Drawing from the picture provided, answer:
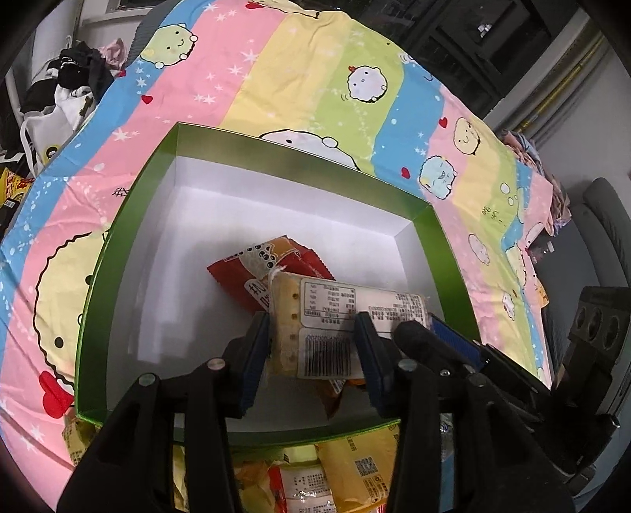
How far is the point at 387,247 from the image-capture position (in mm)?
289

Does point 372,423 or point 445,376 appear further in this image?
point 372,423

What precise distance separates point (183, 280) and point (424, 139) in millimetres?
483

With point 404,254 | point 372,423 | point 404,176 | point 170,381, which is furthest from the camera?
point 404,176

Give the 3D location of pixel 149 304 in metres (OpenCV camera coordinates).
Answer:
(-0.119, 0.033, 0.141)

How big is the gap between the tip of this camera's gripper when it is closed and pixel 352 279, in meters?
0.115

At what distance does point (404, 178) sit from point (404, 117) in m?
0.124

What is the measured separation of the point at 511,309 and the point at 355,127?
0.491 m

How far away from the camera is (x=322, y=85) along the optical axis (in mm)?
315

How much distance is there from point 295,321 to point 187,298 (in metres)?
0.095

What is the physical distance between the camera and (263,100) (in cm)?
29.7

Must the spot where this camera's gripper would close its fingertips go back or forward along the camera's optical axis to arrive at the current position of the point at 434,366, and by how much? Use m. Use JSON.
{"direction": "back", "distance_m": 0.024}

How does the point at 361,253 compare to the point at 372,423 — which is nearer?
the point at 372,423

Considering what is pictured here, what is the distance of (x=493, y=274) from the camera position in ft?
1.353

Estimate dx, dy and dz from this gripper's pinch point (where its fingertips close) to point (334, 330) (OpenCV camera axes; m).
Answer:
(0.010, 0.002, -0.011)

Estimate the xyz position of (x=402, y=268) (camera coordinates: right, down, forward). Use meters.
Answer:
(0.104, 0.012, 0.281)

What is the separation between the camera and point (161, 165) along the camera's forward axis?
0.144 m

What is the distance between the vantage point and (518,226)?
537 millimetres

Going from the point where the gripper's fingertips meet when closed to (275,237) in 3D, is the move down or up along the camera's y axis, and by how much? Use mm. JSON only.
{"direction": "up", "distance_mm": 54}

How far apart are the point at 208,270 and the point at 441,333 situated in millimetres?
179

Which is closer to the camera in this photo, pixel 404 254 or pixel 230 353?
pixel 230 353

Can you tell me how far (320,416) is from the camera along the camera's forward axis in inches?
6.00

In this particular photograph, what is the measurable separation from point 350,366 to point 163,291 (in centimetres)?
13.8

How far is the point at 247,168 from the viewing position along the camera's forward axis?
0.196m

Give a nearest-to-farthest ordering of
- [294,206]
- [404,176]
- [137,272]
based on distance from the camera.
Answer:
[137,272], [294,206], [404,176]

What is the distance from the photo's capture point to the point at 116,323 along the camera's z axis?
0.327 feet

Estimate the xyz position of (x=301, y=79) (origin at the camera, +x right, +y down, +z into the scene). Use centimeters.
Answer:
(-2.3, -27.5, 29.9)
